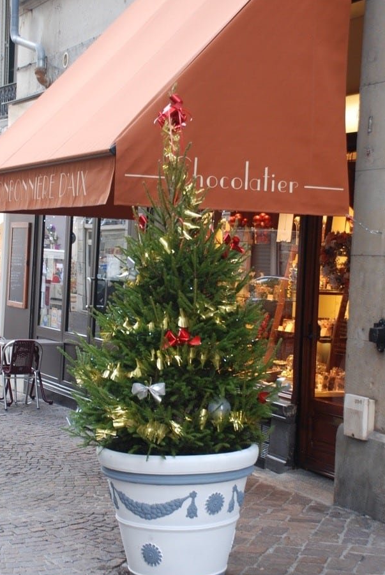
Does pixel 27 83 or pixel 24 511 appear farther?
pixel 27 83

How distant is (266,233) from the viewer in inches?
318

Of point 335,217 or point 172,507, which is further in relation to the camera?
point 335,217

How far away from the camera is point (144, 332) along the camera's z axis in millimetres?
4881

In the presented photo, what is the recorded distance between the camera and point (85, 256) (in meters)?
11.0

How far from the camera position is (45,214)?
35.4 ft

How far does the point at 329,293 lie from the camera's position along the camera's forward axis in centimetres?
754

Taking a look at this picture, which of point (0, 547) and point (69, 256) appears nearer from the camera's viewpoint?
point (0, 547)

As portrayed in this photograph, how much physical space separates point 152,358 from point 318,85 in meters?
2.58

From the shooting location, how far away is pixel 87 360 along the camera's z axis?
5.09 meters

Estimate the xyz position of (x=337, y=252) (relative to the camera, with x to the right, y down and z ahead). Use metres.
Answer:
(1.22, -0.30, 7.48)

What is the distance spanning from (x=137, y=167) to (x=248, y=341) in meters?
1.45

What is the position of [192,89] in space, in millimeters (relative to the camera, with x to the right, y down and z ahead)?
(0, -1320, 5874)

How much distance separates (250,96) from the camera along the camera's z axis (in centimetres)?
602

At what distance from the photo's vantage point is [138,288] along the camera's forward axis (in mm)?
4936

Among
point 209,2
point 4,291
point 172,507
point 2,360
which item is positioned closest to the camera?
point 172,507

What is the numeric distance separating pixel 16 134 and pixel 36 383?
13.7 feet

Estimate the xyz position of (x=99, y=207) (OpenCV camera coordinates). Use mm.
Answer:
(-905, -787, 8661)

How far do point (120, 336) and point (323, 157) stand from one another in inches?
85.9

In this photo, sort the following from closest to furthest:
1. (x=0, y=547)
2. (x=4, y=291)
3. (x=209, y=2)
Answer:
(x=0, y=547)
(x=209, y=2)
(x=4, y=291)

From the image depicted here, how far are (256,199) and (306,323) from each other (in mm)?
1992

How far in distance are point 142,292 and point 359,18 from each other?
3766 millimetres

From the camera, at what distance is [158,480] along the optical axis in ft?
15.5
